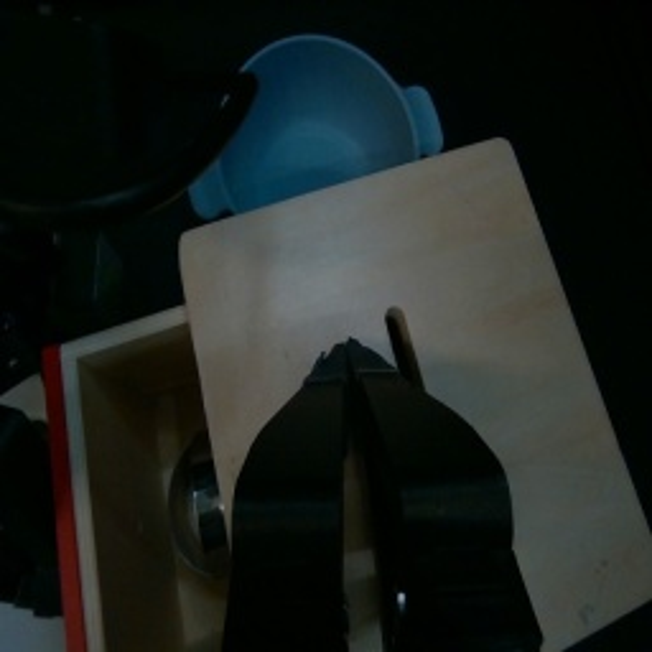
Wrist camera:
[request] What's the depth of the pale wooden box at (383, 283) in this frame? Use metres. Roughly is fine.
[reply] about 0.15 metres
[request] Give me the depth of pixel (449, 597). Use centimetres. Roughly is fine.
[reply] about 7 centimetres
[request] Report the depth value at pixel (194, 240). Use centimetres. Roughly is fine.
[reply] about 15 centimetres
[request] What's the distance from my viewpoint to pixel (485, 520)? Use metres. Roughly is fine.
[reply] about 0.07 metres
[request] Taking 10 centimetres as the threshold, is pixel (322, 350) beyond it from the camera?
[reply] yes
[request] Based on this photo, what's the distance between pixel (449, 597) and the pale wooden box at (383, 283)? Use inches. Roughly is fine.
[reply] about 4 inches
